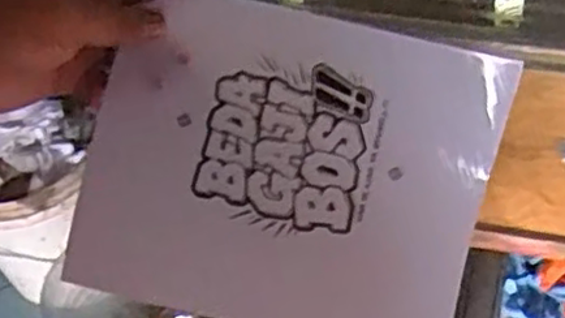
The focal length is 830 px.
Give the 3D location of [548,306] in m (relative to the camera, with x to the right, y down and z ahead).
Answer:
(0.322, 0.178, 0.980)

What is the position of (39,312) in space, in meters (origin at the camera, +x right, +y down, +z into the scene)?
(-0.455, 0.288, 1.580)

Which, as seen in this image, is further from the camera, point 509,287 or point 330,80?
point 509,287

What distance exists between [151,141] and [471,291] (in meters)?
0.706

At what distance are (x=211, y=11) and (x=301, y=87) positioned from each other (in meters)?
0.058

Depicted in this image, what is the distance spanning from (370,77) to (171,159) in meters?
0.109

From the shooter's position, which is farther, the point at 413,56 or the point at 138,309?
the point at 138,309

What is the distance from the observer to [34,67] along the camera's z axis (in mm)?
414

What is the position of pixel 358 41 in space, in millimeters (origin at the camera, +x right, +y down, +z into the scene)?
(37, -57, 406)

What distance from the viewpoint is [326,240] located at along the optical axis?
1.405 ft

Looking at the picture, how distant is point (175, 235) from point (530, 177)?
0.357 metres

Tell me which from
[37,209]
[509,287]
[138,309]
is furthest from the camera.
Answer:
[138,309]

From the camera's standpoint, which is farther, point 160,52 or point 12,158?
point 12,158

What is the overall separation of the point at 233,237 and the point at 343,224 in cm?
5.7

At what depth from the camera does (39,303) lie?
158.9cm

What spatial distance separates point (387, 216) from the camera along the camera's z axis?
0.425 meters

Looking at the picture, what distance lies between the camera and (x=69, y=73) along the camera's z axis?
0.427 metres

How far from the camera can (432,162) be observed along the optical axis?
1.367 ft

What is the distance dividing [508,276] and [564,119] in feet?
1.467

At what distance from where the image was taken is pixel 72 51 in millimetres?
418

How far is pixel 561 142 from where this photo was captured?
631mm

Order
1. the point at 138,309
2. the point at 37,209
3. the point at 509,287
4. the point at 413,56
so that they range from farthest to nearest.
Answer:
the point at 138,309 > the point at 37,209 > the point at 509,287 > the point at 413,56

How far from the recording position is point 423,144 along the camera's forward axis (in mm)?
416
